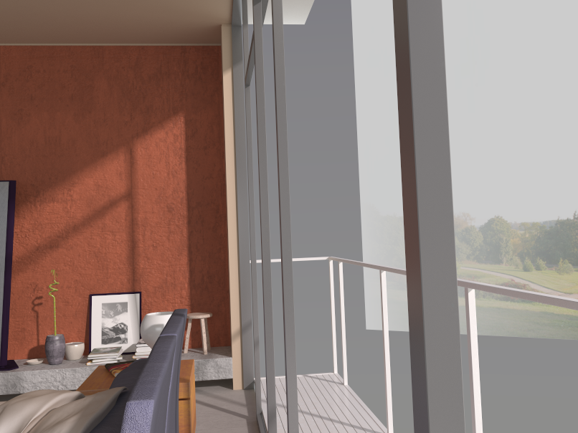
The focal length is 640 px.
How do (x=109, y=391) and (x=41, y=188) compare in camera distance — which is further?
(x=41, y=188)

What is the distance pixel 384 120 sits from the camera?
2309 cm

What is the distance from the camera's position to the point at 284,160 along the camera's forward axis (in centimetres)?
233

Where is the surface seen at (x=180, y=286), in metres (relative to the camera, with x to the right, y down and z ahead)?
(-1.01, 0.65, 6.00)

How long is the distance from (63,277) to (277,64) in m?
4.23

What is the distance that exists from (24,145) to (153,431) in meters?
4.91

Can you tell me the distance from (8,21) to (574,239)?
18309 mm

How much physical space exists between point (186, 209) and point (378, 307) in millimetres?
18046

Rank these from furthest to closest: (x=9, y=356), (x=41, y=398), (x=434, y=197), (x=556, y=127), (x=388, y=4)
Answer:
(x=388, y=4) > (x=556, y=127) > (x=9, y=356) > (x=41, y=398) > (x=434, y=197)

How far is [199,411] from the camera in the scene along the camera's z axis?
15.8 feet

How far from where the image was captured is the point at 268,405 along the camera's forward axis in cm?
279

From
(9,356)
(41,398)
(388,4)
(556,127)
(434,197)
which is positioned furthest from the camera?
(388,4)

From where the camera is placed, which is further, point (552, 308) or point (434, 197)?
point (552, 308)

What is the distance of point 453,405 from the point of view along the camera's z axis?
2.00ft

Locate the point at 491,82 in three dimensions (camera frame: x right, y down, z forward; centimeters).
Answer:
(678, -450, 2096)

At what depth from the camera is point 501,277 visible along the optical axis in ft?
68.3

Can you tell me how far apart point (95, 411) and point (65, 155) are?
14.5 feet

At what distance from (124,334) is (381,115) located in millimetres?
18595

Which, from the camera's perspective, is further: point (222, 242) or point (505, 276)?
point (505, 276)

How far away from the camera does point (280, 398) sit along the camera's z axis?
482cm

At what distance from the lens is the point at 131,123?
5996 millimetres

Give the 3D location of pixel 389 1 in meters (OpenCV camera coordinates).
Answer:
(3.69, -7.88, 22.97)

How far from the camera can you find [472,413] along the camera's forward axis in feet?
8.17
